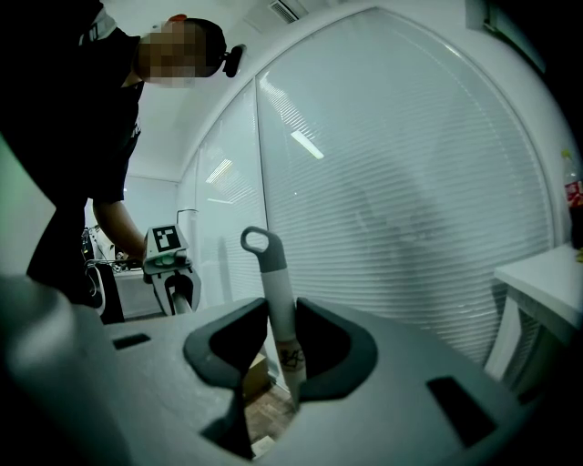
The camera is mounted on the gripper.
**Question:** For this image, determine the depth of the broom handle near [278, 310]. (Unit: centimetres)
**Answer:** 9.4

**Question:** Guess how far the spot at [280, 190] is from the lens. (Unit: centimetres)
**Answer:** 60.6

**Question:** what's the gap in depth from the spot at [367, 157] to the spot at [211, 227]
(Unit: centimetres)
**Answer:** 67.3

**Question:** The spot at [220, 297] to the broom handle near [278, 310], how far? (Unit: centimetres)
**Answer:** 117.9

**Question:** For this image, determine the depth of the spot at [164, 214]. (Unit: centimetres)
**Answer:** 183.2

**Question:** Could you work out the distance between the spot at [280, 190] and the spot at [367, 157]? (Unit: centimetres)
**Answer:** 37.7

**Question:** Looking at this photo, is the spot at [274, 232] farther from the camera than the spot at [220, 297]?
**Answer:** no

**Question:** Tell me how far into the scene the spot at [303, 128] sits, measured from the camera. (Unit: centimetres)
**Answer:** 51.9

